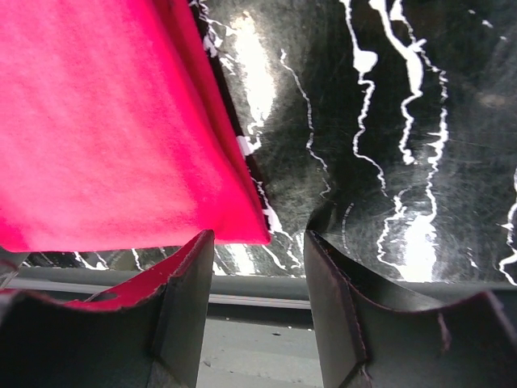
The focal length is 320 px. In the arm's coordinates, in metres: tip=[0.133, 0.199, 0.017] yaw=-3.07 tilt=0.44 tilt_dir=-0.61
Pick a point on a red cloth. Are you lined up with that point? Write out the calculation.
Red cloth: at (121, 157)
Going straight down, the gripper lands at: (260, 234)
Offset right in the image ≈ -0.068 m
Offset up in the image ≈ 0.032 m
Image right, in the arm's axes = (cos(yaw), sin(yaw)) = (cos(-3.07), sin(-3.07)) = (-0.997, -0.072)
Image up, in the arm's axes = (-sin(yaw), cos(yaw)) = (0.072, -0.997)
Move = offset right * image right + offset up * image up = -0.068 * (-0.997, -0.072) + 0.032 * (0.072, -0.997) = (0.070, -0.027) m
New position = tip + move = (0.133, 0.199) + (0.070, -0.027) = (0.203, 0.172) m
Distance to move = sqrt(0.070^2 + (-0.027)^2) = 0.075 m
Lined up (within 0.02 m)? 0.075 >= 0.02, so no
